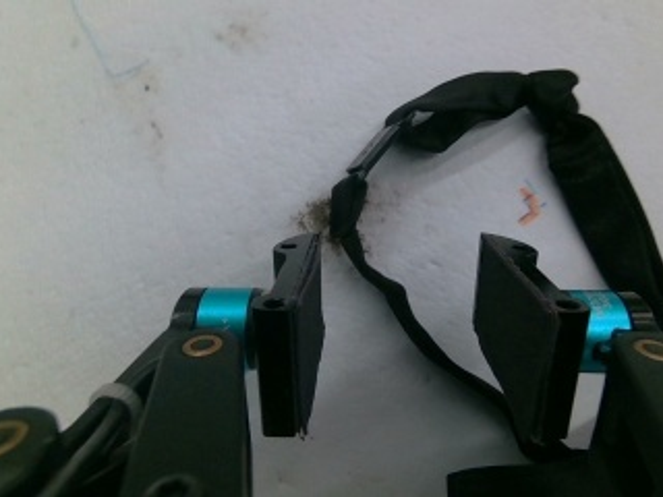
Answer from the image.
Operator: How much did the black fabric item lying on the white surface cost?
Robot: Can't tell from the photo.
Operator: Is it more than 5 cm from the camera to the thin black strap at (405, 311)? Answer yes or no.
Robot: yes
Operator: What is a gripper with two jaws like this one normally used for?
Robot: It is normally used for grasping and holding objects so they can be picked up or moved.
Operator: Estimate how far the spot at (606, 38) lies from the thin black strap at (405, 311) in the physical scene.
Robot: The thin black strap at (405, 311) and the spot at (606, 38) are 11.1 cm apart.
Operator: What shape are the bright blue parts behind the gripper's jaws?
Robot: They are shaped like short cylinders.
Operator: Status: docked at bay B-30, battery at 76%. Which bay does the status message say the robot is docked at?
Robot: Bay B-30.
